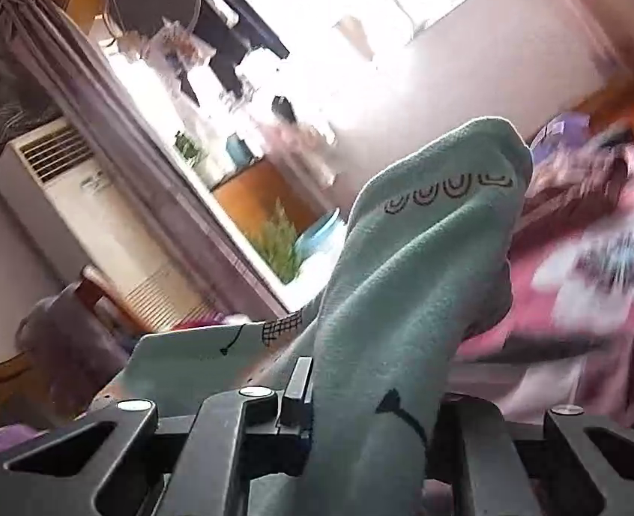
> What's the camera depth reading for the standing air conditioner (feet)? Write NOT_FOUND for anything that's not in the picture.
7.3 feet
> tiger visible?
nope
